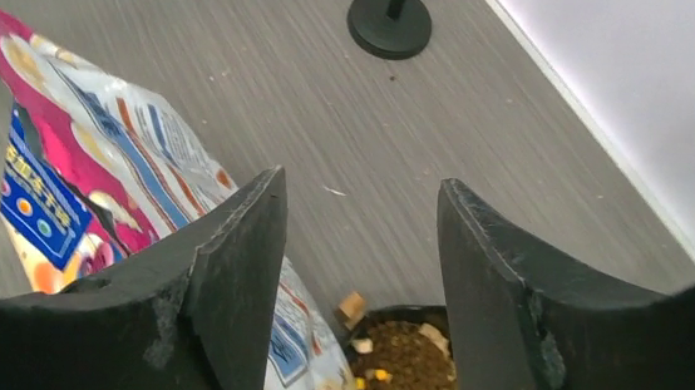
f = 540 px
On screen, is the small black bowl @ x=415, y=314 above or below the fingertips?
In the image, the small black bowl @ x=415, y=314 is below the fingertips.
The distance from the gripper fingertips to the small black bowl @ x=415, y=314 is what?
Looks like 38.0 cm.
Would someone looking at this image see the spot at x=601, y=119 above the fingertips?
Yes.
